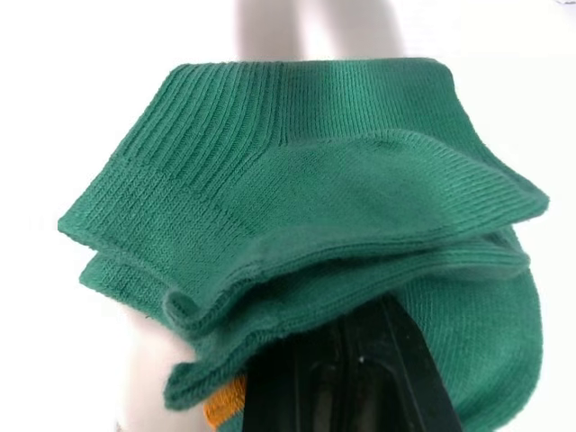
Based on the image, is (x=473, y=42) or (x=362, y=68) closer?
(x=362, y=68)

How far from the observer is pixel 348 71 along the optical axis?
12.2 cm

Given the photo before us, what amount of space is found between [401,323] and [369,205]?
0.028 meters

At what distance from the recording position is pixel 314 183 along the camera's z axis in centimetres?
9.7

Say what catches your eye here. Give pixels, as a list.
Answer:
- bunched dark green knit socks [307, 225]

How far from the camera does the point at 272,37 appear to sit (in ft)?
0.600

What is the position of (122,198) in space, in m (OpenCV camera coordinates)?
(-0.043, -0.004, 0.091)

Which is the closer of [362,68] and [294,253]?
[294,253]

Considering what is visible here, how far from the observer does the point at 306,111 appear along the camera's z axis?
0.373ft

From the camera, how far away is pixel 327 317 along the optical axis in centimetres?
6.2

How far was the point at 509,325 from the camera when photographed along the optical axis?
0.081 meters

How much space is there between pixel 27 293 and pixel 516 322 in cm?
15.0

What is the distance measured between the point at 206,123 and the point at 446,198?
69 mm

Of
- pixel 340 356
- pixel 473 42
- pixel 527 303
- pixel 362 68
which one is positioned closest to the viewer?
pixel 340 356

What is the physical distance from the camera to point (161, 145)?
0.324 feet

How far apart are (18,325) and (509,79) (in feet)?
0.728

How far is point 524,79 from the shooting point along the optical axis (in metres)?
0.161

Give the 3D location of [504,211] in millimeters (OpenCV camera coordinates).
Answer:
(44, -1, 71)
